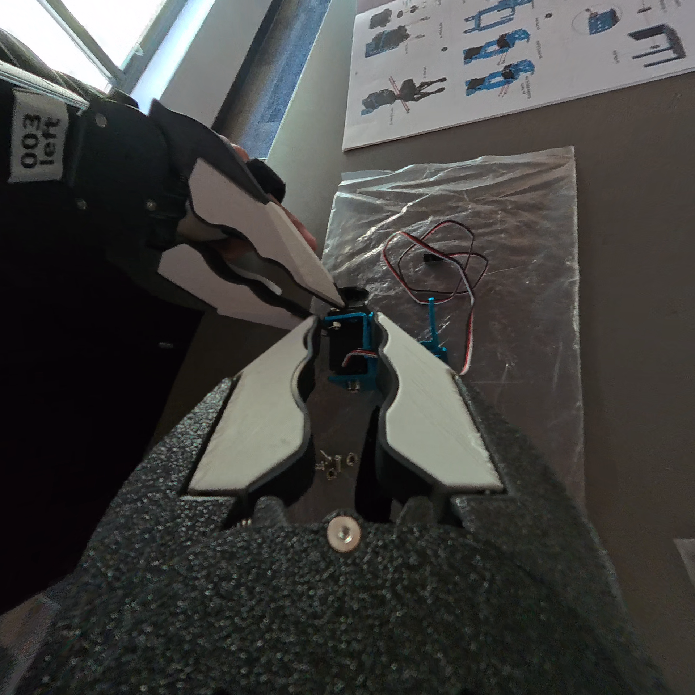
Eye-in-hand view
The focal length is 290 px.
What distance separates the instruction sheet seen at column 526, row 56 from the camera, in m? about 0.247 m
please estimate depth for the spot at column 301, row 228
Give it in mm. about 170 mm
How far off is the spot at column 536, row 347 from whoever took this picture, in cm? about 17.5 cm
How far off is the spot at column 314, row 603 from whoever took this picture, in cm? about 4.3 cm
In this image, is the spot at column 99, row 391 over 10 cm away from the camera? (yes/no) yes
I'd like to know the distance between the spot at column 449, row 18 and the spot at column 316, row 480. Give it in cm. about 43.9 cm
